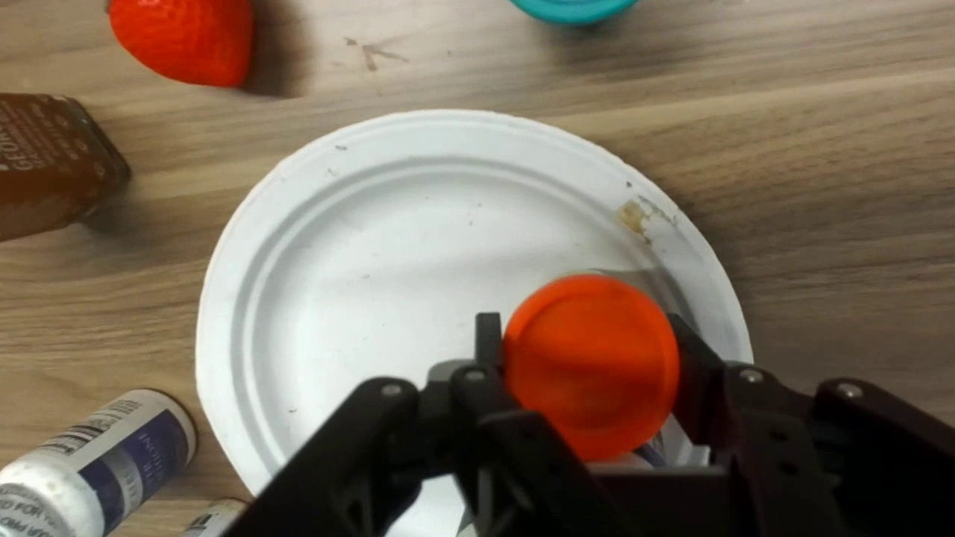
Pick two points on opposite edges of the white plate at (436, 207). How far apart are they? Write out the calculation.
Real span ≈ 19.2 cm
Edges: (197, 337), (678, 209)
Apparent span = √((678 − 197)² + (337 − 209)²) = 498 px
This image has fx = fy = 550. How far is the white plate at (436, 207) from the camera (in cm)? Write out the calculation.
Depth = focal length × real span / apparent span = 550 × 19.2 / 498 = 21.2 cm
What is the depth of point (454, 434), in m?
0.117
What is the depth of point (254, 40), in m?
0.207
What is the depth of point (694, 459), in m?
0.202
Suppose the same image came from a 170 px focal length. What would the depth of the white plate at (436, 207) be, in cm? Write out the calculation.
Depth = focal length × real span / apparent span = 170 × 19.2 / 498 = 6.6 cm
